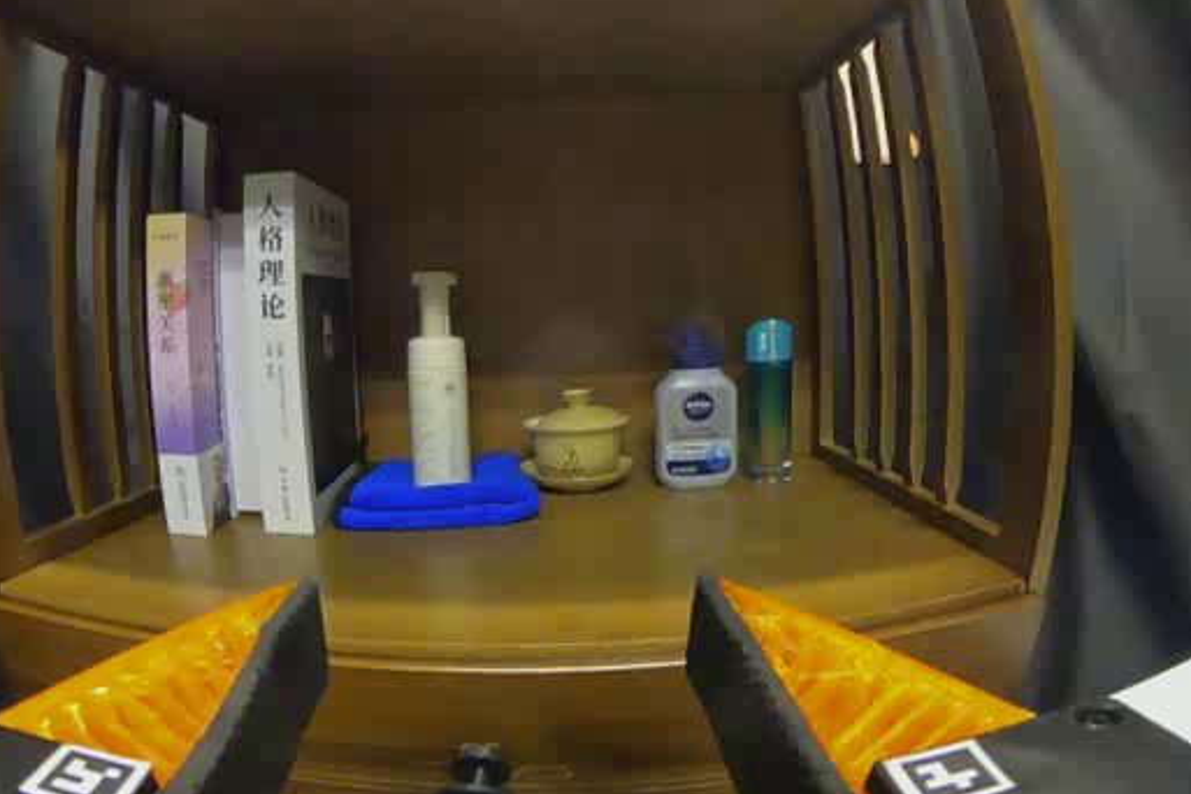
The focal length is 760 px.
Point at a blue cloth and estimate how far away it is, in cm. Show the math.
Position in the image: (495, 500)
Opposite edges: (350, 499), (535, 486)
Size in pixels = sqrt((535 - 350)^2 + (499 - 486)^2) = 185 px
True size: about 12.3 cm
Depth = focal length * true size / size in pixels = 760 * 12.3 / 185 = 50.5 cm
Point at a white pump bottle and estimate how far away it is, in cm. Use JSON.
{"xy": [435, 349], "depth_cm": 54.4}
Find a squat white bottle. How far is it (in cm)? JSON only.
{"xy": [693, 395], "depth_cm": 54.9}
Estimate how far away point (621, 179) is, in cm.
65.7
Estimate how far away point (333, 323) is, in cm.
55.6
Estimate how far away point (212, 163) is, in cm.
64.5
